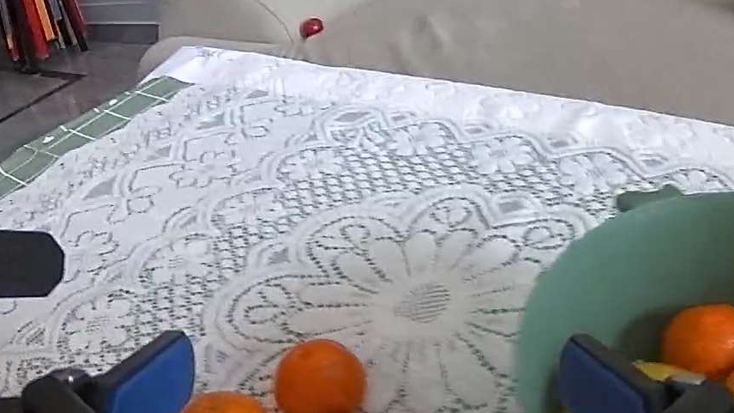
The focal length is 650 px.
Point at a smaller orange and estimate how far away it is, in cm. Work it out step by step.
Position in the image: (319, 379)
Opposite edges: (275, 397), (363, 366)
Span in the image = √((363 - 275)² + (397 - 366)²) = 93 px
Real span ≈ 4.3 cm
Distance = focal length × real span / span in the image = 650 × 4.3 / 93 = 30.1 cm
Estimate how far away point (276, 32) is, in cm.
90.3
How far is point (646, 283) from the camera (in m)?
0.273
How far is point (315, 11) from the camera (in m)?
0.937
